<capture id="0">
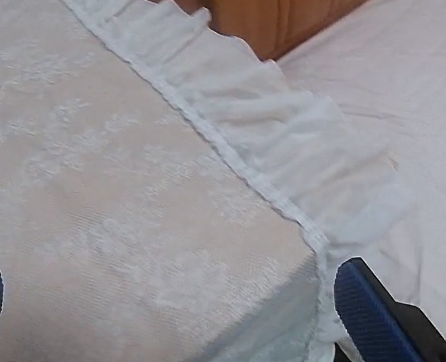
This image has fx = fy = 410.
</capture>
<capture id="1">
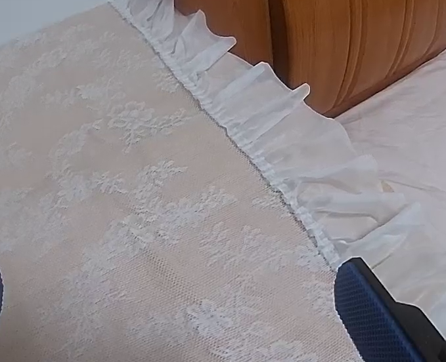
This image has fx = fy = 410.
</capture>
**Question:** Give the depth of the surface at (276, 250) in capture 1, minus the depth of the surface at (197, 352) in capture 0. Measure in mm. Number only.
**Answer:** 85

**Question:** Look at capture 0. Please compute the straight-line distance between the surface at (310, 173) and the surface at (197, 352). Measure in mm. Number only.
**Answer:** 149

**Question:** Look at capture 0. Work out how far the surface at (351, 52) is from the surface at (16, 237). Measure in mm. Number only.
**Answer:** 767

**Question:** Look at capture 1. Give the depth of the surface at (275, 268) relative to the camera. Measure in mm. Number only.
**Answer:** 316

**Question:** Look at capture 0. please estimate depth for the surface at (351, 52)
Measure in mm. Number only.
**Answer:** 824

